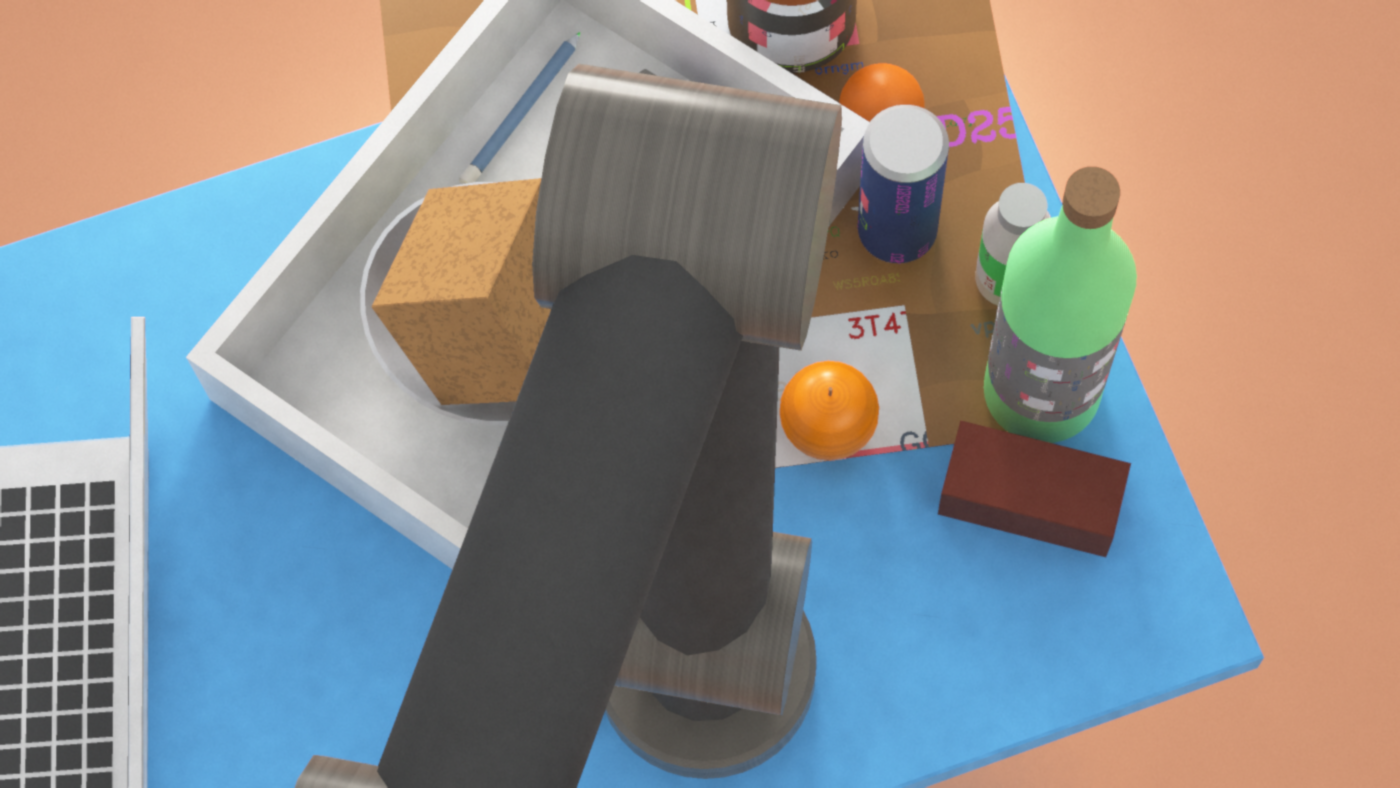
Q1. How far from the camera would you say the can @ <902, 183> is? (Unit: feet)
A1. About 5.5 feet

Q2. How far from the camera would you say the pen @ <519, 111> is? (Unit: feet)
A2. About 6.0 feet

Q3. How far from the camera would you say the point at <612, 252> is? (Unit: feet)
A3. About 3.6 feet

Q4. How far from the camera would you say the box @ <1034, 488> is? (Unit: feet)
A4. About 5.5 feet

Q5. How far from the camera would you say the point at <858, 527> is? (Unit: feet)
A5. About 5.6 feet

Q6. How far from the camera would you say the point at <186, 164> is? (Unit: feet)
A6. About 9.0 feet

Q7. The point at <388, 207> vs the point at <1348, 154>, which is nearer the lens?
A7. The point at <388, 207>

Q8. Tell me how far into the scene the point at <291, 258> sits, measured from the camera. (Unit: feet)
A8. About 5.6 feet

